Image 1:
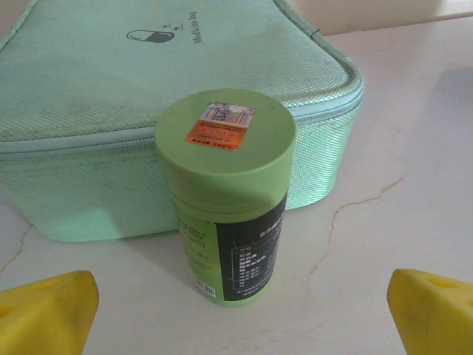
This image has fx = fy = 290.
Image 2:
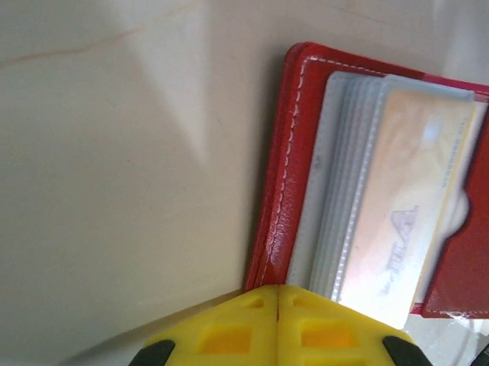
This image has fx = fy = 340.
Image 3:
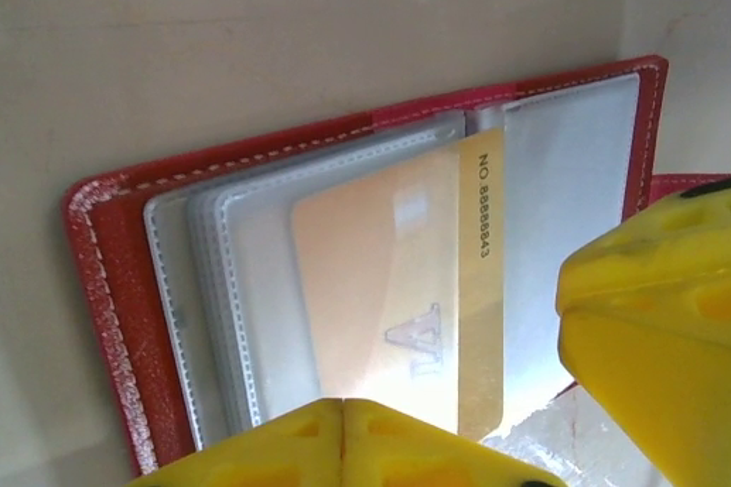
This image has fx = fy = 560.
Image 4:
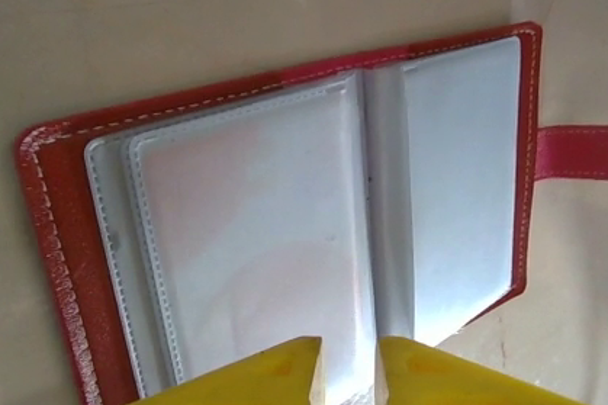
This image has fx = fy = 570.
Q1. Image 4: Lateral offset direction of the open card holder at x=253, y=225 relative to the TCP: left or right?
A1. left

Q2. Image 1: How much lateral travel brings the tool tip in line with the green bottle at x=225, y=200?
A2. left by 0.5 centimeters

